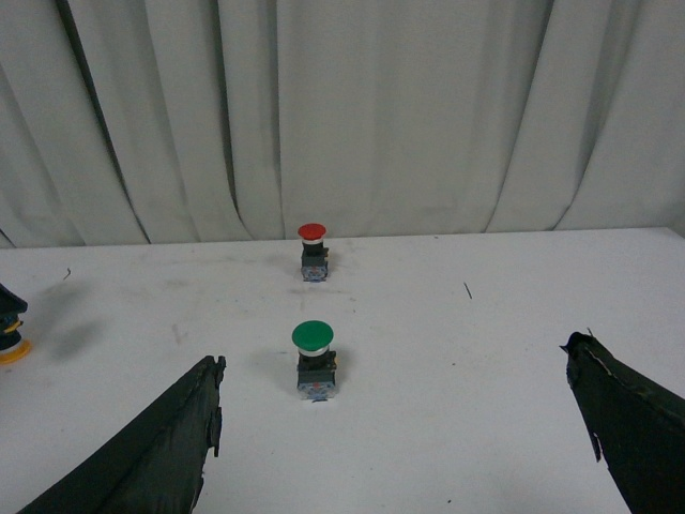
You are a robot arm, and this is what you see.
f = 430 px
Relative to the gripper, the green button at (313, 336) is on the left.
Counting only the direction the gripper points, the green button at (313, 336) is ahead of the jaw tips by 23.1 centimetres.
